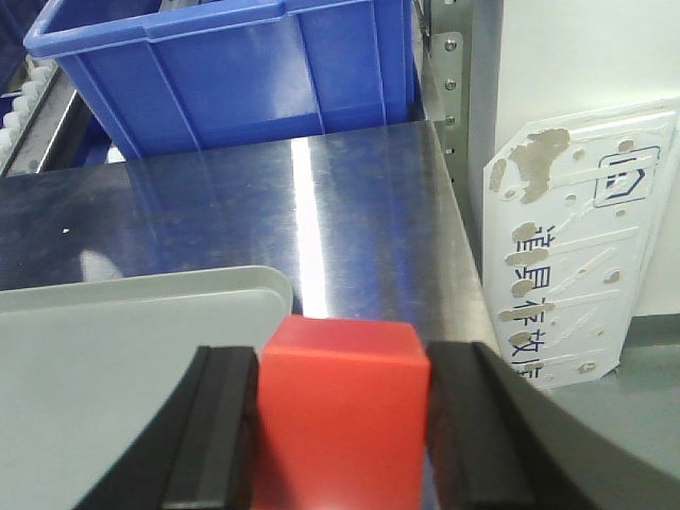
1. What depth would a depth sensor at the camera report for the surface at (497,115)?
In camera coordinates, the surface at (497,115) has a depth of 0.762m.
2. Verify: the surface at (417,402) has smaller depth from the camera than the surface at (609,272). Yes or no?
yes
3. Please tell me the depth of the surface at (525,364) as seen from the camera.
The distance from the camera to the surface at (525,364) is 1.133m.
